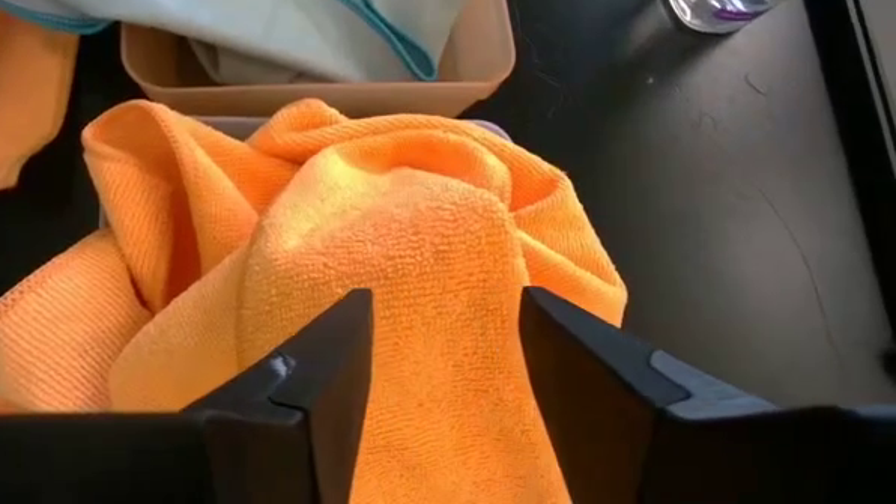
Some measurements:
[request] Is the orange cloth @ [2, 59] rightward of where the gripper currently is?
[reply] no
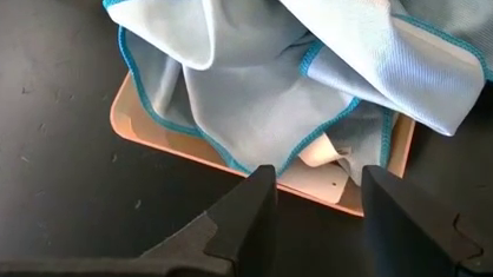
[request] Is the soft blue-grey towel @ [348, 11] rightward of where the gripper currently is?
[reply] yes
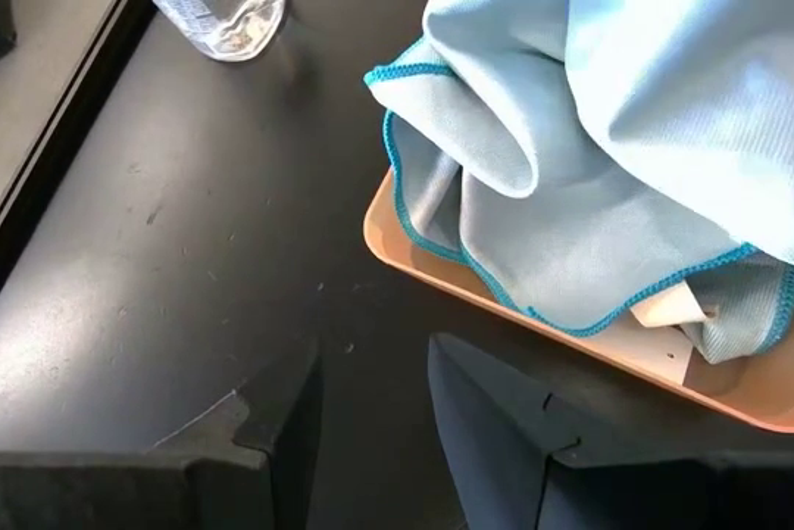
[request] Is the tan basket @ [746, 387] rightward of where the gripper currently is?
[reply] yes
